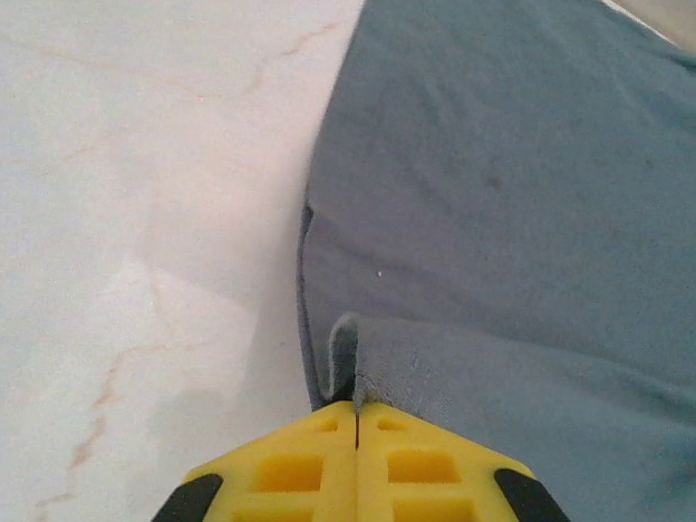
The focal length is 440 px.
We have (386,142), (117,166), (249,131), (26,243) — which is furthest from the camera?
(386,142)

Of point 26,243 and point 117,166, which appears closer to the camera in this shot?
point 26,243

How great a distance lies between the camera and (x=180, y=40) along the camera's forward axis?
253 millimetres

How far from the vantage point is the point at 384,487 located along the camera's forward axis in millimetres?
60

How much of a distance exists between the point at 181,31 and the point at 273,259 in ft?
0.485

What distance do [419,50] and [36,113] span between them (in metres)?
0.237

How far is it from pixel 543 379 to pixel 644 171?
8.10 inches

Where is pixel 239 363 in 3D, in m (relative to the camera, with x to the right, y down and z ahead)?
(-0.051, 0.048, 0.207)

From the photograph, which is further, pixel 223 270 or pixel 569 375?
pixel 569 375

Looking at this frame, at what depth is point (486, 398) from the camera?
235 millimetres

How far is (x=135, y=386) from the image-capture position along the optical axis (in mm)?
191

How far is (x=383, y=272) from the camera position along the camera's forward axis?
0.801 ft

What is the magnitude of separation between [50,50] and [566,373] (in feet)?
1.096

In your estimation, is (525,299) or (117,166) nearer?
(117,166)

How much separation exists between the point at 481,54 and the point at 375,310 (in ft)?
0.728

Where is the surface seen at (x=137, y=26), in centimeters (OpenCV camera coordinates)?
(-11.9, -13.3, 24.7)

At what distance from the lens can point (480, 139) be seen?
298 millimetres

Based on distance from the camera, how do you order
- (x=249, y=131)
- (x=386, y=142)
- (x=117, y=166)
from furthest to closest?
(x=386, y=142) → (x=249, y=131) → (x=117, y=166)

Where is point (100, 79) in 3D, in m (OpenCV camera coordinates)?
(-0.130, -0.096, 0.230)

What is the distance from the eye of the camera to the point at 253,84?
0.260 m

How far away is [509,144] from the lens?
306mm

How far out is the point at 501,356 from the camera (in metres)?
0.249

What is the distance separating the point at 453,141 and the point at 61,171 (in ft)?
0.738
